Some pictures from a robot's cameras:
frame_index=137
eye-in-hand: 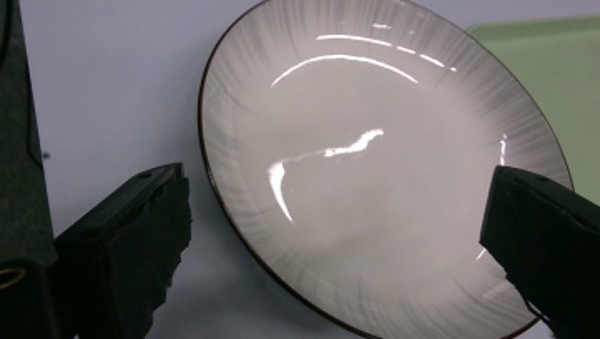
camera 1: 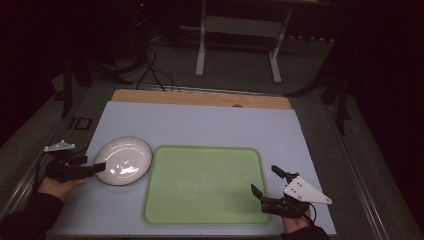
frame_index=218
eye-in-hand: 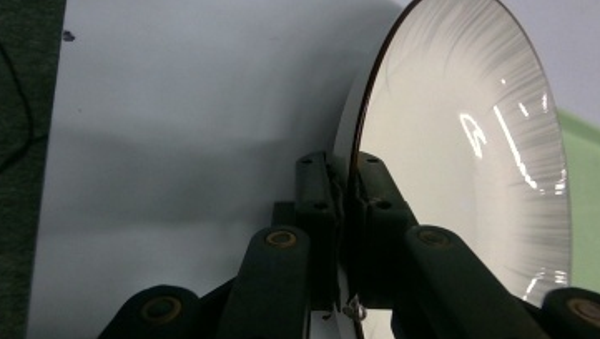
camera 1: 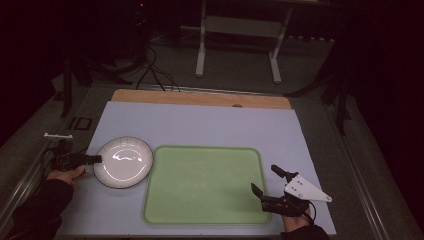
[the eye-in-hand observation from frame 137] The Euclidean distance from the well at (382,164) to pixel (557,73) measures 19 centimetres.
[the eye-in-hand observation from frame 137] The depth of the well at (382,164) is 19 centimetres.
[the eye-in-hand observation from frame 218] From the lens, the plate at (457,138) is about 18 centimetres away.
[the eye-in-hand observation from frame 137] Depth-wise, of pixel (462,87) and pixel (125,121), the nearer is pixel (125,121).
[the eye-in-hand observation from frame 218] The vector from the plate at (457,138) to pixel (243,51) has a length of 12 centimetres.
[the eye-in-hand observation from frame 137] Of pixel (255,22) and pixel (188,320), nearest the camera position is pixel (188,320).
